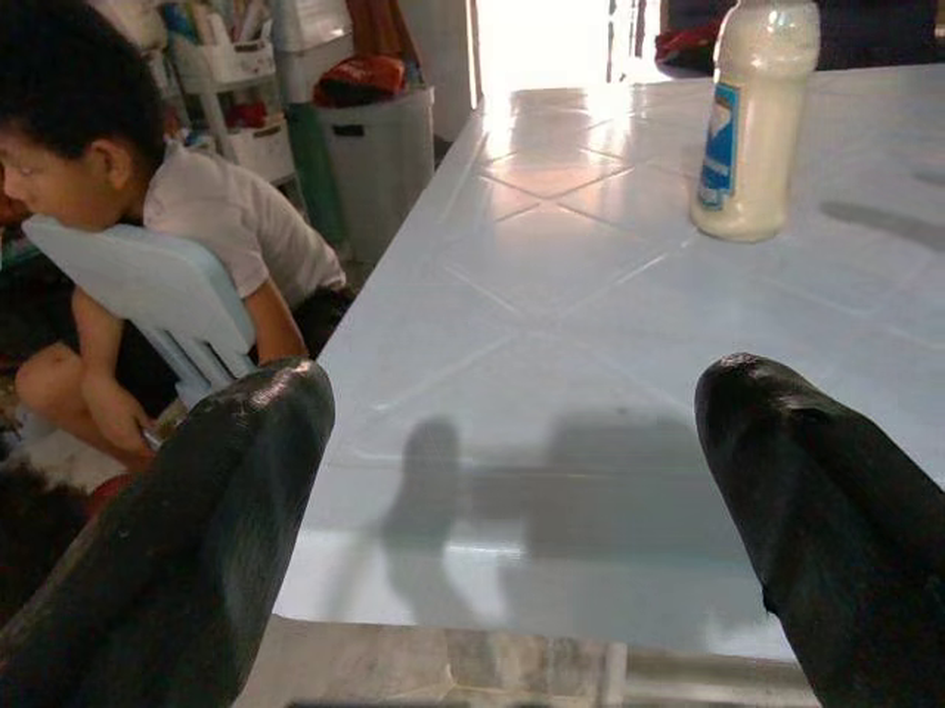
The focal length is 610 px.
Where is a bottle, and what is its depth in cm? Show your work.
Pixel: (770, 37)
Edges: (711, 111), (799, 124)
Size in pixels = √((799 - 711)² + (124 - 111)²) = 89 px
Real size ≈ 4.4 cm
Distance from the camera = focal length · real size / size in pixels = 610 · 4.4 / 89 = 30.2 cm
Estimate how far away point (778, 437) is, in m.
0.077
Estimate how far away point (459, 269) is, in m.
0.350
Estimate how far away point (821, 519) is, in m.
0.069
